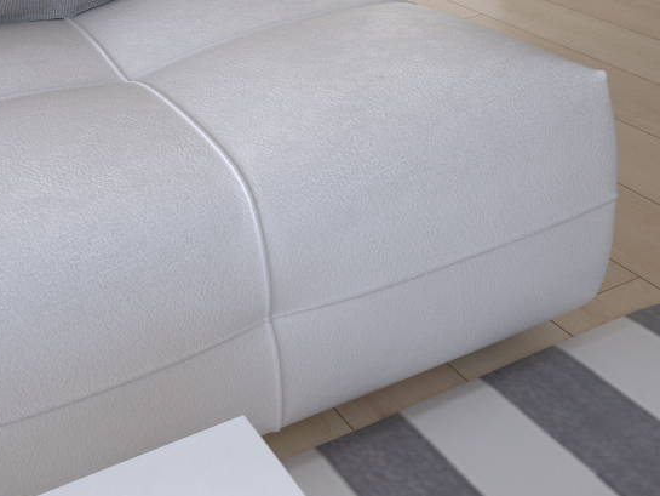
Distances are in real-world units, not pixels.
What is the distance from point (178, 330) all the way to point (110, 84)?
443mm

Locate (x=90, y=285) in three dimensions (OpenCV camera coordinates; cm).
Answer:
(-24, 4, 109)

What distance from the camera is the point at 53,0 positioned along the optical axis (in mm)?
1634

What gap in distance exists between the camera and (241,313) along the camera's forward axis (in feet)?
3.92

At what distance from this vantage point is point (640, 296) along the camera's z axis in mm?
1633

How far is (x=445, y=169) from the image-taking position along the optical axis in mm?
1254

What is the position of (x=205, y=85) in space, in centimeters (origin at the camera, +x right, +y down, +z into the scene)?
(-16, -20, 134)

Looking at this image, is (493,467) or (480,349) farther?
(480,349)

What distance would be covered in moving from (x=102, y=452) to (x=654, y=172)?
1.19 meters

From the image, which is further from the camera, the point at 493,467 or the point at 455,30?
the point at 455,30

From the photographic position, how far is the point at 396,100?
127 centimetres

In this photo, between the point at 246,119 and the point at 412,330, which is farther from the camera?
the point at 412,330

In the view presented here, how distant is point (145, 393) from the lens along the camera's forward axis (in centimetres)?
117

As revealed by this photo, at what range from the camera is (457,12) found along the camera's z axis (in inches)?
109

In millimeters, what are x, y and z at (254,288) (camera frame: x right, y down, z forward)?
(-83, 44, 1186)

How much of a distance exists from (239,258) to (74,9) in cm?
69

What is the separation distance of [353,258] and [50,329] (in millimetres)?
354

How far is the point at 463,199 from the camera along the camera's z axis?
50.3 inches

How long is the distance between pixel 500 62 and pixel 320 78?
0.22 m

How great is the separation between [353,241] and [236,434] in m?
0.51

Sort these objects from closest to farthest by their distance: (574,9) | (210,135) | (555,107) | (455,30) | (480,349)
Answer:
(210,135) < (555,107) < (455,30) < (480,349) < (574,9)

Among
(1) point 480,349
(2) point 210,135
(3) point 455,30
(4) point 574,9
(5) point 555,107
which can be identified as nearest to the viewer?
(2) point 210,135

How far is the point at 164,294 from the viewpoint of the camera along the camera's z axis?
113 centimetres
